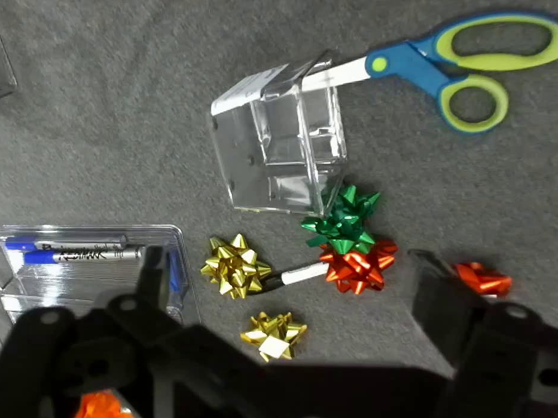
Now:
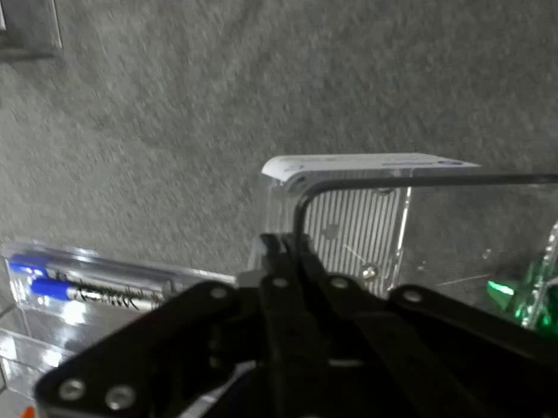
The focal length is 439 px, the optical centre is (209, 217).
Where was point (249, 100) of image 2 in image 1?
[151, 107]
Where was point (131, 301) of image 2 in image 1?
[100, 254]
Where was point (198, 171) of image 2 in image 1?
[128, 157]
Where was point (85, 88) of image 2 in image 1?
[39, 111]
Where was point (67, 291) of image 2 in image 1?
[53, 257]
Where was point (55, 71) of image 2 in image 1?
[15, 101]
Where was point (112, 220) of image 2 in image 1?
[76, 199]
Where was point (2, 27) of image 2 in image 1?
out of view
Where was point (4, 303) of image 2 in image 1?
[4, 277]
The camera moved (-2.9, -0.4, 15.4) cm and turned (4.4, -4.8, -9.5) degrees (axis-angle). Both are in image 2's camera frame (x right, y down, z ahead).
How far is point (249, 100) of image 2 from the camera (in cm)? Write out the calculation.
Match in image 1: (151, 107)
Lens distortion: small
With the camera's turn undone = (151, 107) rotated by (-4.4, 4.8, 9.5) degrees = (204, 138)
Shift in x = 204 - 249 = -45 px
Pixels from centre = 204 - 209 = -5 px
Depth = (focal length * move right - pixels from centre * move ahead) / shift = (439 * (-2.9) - (-5) * 15.4) / (-45) = (-1273.1 - (-77)) / (-45) = -1196.1 / (-45) = 26.6 cm
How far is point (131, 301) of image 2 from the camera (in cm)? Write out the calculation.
Match in image 1: (100, 254)
Lens distortion: small
With the camera's turn undone = (100, 254) rotated by (-4.4, 4.8, 9.5) degrees = (130, 272)
Shift in y = 272 - 301 = -29 px
Pixels from centre = 272 - 217 = 55 px
Depth = (focal length * move down - pixels from centre * move ahead) / shift = (439 * (-0.4) - 55 * 15.4) / (-29) = (-175.6 - 847) / (-29) = -1022.6 / (-29) = 35.3 cm
